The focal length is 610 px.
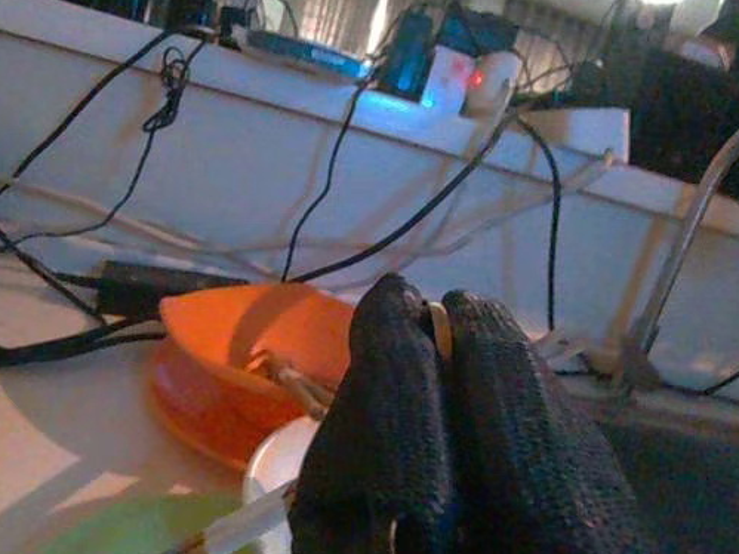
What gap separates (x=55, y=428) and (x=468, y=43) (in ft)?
1.698

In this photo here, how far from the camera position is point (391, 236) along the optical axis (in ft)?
1.725

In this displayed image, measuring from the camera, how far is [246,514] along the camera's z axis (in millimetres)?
196

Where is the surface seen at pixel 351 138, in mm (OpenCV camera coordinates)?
(-17, -134, 575)

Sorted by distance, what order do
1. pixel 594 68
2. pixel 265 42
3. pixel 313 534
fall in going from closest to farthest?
1. pixel 313 534
2. pixel 265 42
3. pixel 594 68

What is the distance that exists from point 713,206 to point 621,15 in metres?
0.337

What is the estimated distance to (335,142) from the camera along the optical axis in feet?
1.876

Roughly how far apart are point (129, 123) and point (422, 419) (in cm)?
55.6

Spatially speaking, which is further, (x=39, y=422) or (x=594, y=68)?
(x=594, y=68)

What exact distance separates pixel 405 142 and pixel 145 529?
1.349ft

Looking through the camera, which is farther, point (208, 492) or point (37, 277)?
point (37, 277)

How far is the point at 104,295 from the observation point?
515mm

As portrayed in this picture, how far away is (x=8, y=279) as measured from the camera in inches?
20.46

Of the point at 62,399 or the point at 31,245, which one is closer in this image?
the point at 62,399

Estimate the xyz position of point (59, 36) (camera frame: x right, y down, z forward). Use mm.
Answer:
(-264, -205, 505)

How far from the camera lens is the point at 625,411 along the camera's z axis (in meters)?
0.637

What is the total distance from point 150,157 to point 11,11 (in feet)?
0.520

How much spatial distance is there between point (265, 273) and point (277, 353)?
0.128 meters

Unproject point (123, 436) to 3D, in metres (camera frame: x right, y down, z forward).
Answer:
(-0.150, 0.097, 0.367)

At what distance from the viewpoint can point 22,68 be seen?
52.1 centimetres

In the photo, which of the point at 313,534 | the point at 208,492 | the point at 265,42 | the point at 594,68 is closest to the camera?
the point at 313,534

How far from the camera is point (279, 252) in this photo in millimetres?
586

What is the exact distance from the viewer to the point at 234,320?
0.473m
